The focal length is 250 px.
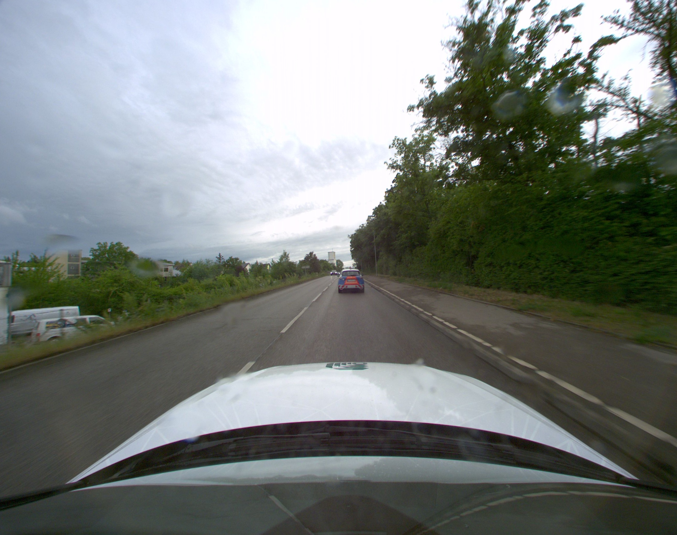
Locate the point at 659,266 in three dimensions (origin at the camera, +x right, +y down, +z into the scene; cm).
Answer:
(661, 1, 530)

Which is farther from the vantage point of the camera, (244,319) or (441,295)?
(441,295)

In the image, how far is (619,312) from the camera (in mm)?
5562

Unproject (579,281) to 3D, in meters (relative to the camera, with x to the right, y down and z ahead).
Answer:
(6.70, 0.43, 7.18)

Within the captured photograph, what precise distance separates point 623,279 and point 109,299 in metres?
42.5

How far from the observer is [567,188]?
25.9 ft

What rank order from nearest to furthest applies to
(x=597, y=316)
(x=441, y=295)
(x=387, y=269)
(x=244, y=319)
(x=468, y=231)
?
(x=597, y=316)
(x=244, y=319)
(x=441, y=295)
(x=468, y=231)
(x=387, y=269)

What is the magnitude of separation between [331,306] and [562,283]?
7.71 m

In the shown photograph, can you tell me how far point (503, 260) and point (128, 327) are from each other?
13049mm

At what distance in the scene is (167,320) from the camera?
7.73 metres

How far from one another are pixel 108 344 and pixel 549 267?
39.9 ft

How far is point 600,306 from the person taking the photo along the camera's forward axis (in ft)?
20.1

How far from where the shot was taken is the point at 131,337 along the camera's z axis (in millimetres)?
6251

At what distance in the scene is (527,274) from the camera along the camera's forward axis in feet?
29.7

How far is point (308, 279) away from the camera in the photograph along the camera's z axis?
3752 centimetres

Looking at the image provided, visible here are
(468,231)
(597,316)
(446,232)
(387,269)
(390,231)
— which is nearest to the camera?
(597,316)

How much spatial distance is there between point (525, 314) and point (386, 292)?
810 cm

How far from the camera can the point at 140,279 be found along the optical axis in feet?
111

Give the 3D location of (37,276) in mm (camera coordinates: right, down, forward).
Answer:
(-37410, 1258, 30979)

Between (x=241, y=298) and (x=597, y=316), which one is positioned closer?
(x=597, y=316)

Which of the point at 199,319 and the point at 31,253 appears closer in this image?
the point at 199,319

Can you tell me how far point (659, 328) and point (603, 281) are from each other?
2800mm

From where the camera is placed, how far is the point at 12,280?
14.8 m
